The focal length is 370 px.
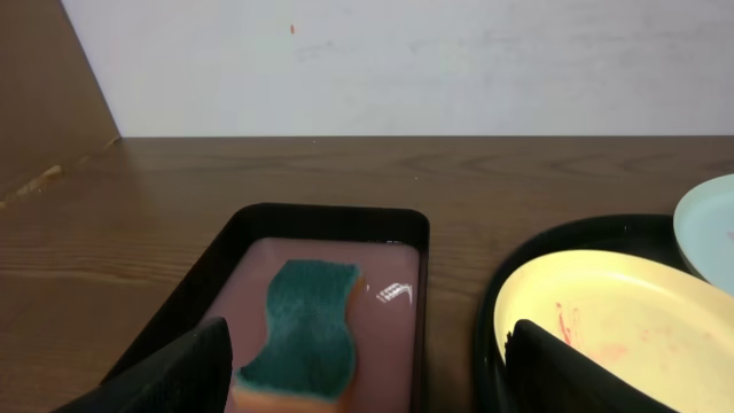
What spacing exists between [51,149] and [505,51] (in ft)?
2.222

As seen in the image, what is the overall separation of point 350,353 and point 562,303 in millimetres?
172

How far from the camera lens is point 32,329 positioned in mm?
307

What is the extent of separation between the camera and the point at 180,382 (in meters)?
0.077

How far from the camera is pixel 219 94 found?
594mm

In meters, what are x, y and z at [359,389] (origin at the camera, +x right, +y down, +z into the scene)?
(-0.007, 0.120, 0.245)

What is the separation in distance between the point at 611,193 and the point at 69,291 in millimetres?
575

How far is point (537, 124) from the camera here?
0.568 m

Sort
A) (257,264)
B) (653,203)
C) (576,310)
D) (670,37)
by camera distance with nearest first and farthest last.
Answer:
(576,310) < (257,264) < (653,203) < (670,37)

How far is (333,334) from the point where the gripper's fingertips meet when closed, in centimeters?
16.9

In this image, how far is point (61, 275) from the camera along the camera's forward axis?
362mm

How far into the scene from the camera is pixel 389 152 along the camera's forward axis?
1.824ft

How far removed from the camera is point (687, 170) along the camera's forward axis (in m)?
0.460

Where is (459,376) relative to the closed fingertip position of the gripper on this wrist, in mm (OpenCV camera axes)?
(62, 82, 157)

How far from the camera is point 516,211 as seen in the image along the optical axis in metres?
0.409

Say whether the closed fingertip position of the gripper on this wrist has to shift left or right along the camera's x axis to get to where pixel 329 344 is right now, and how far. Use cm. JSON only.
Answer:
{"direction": "left", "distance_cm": 2.5}

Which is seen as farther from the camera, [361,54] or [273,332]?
[361,54]

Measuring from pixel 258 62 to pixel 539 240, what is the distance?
461mm

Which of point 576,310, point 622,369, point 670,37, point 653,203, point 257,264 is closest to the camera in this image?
point 622,369

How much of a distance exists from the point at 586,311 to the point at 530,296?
4.2cm

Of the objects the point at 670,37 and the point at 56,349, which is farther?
the point at 670,37

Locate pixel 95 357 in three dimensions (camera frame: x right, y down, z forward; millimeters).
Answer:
(-209, 115, 281)

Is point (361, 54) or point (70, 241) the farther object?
point (361, 54)

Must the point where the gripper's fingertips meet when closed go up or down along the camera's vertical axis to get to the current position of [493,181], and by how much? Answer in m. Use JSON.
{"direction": "up", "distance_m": 0.065}

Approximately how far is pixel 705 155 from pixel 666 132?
0.076 meters

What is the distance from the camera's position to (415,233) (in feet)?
1.156

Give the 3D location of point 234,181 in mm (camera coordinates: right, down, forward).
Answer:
(-184, -35, 507)
